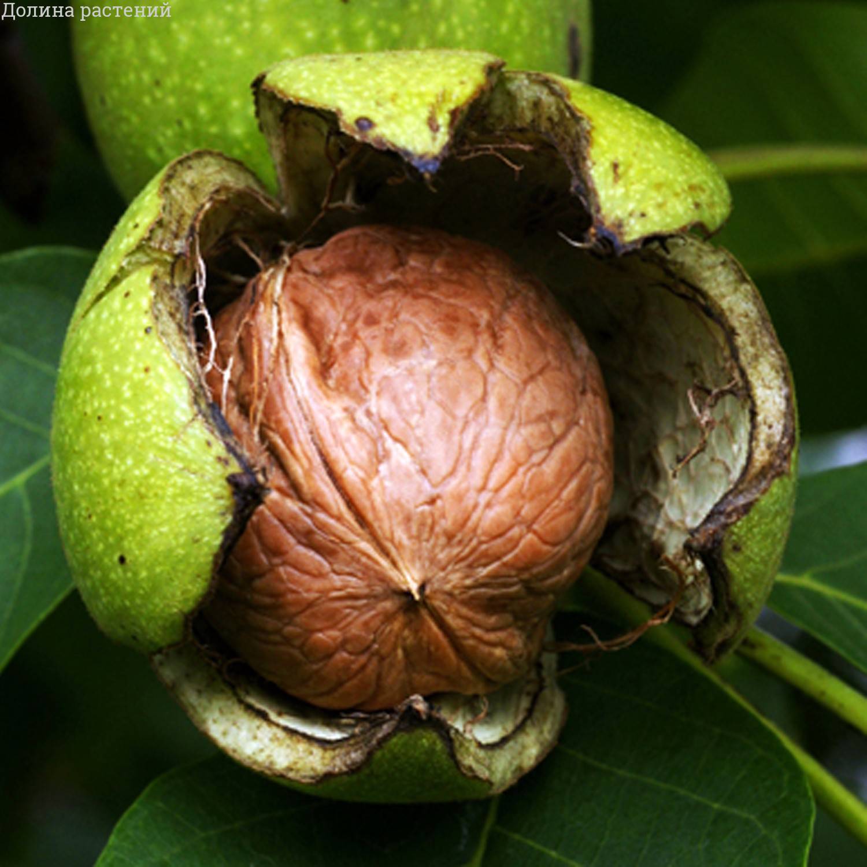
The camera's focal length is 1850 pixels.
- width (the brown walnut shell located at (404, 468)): 0.035 metres
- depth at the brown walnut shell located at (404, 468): 0.134 metres
